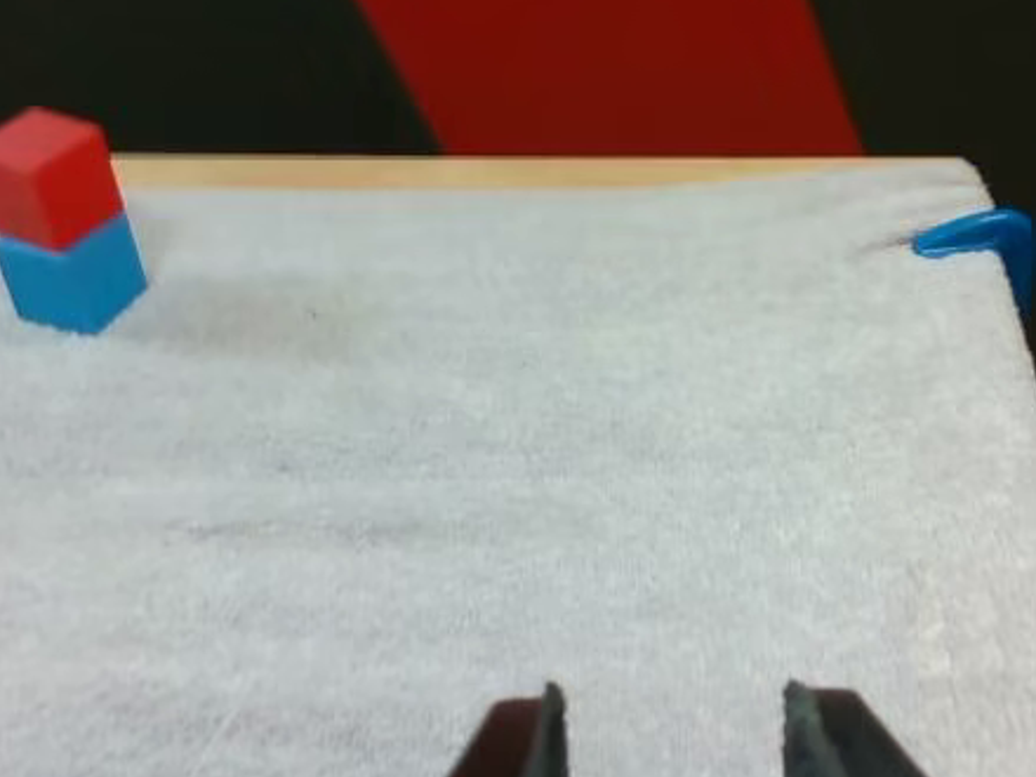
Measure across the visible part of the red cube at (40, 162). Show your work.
Physical span ≈ 5.7 cm
Opposite edges: (22, 114), (70, 242)
Span in the image = sqrt((70 - 22)^2 + (242 - 114)^2) = 137 px
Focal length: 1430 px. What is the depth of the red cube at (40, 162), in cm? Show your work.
Distance = focal length * physical span / span in the image = 1430 * 5.7 / 137 = 59.5 cm
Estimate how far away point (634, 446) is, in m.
0.565
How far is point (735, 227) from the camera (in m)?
0.676
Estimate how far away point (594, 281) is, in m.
0.645
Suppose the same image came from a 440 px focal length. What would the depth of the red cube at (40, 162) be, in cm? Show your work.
Distance = focal length * physical span / span in the image = 440 * 5.7 / 137 = 18.3 cm
